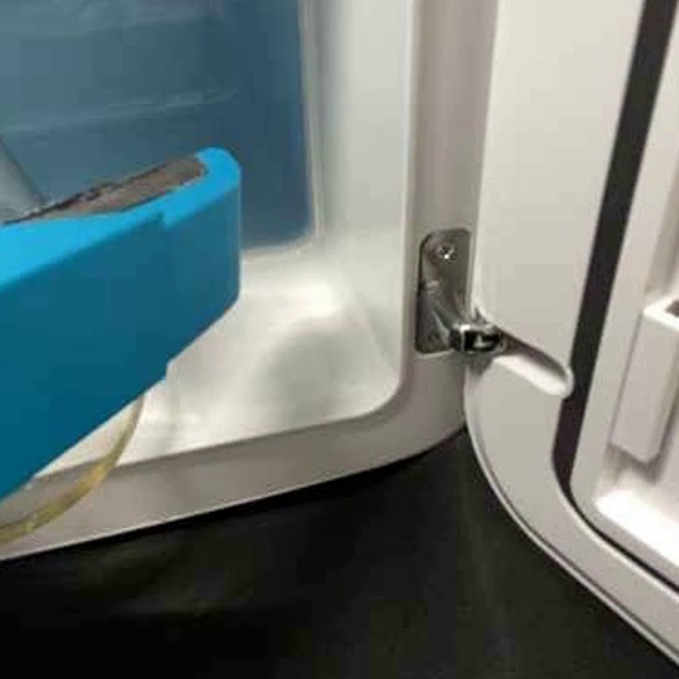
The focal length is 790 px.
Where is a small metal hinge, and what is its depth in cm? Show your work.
Pixel: (446, 324)
Edge pixels: (460, 228), (460, 352)
Size in the image = 352 - 228 = 124 px
Physical size ~ 2.8 cm
Depth = focal length * physical size / size in the image = 790 * 2.8 / 124 = 17.8 cm
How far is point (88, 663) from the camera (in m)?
0.184
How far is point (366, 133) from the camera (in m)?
0.191
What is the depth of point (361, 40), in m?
0.183
